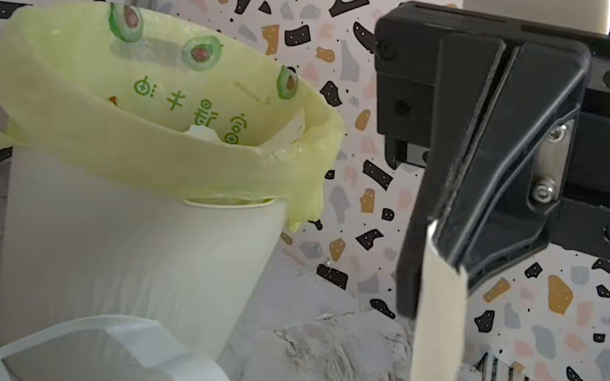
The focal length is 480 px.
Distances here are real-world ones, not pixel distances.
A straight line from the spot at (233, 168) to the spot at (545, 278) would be 52.4 centimetres long.
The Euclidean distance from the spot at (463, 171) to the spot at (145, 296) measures 39.8 centimetres.
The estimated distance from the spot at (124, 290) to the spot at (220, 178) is 13.0 centimetres.
